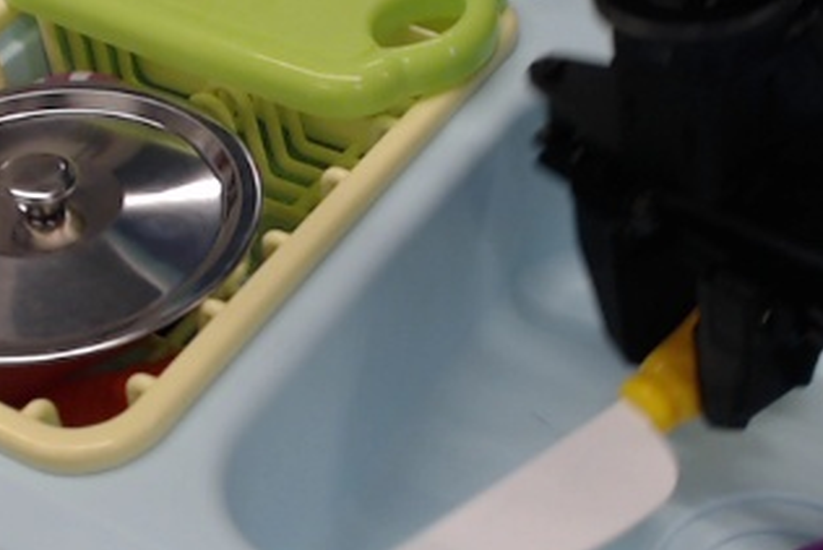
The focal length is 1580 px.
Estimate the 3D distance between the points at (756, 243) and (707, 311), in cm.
1.9
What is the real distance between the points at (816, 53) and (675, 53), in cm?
3.2
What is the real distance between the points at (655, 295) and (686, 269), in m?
0.010
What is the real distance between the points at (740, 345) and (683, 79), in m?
0.060
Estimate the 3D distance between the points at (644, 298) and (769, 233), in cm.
6.3
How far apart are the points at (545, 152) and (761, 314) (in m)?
0.076
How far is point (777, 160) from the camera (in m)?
0.321
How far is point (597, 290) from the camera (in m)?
0.370
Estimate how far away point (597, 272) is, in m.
0.364
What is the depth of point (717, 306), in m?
0.328
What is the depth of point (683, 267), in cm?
37.2
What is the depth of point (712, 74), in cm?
29.5
